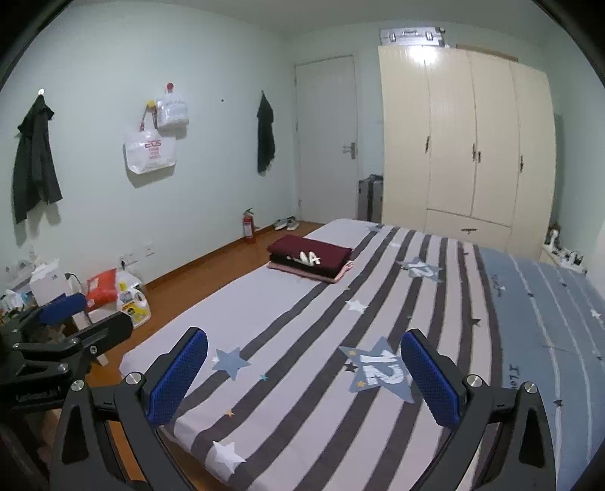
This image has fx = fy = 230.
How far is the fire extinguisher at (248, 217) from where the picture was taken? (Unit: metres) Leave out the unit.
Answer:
2.349
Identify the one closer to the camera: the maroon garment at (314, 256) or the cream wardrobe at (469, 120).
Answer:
maroon garment
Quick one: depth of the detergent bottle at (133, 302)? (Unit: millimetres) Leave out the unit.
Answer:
1173
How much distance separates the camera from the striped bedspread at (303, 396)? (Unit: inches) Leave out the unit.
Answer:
16.7
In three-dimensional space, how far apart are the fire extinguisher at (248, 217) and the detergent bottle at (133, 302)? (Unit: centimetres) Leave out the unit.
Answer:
147.1
